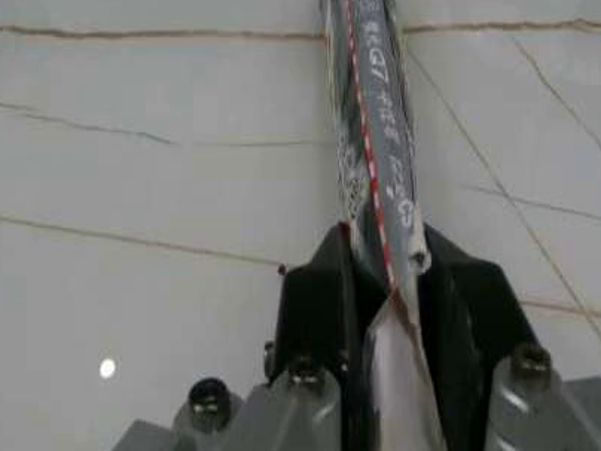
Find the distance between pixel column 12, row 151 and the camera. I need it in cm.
20.5 cm
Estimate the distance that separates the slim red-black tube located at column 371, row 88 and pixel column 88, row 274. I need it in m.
0.100 m
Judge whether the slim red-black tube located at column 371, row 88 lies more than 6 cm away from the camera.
yes
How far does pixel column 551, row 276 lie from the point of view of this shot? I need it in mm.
136 mm
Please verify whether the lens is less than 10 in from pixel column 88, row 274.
yes
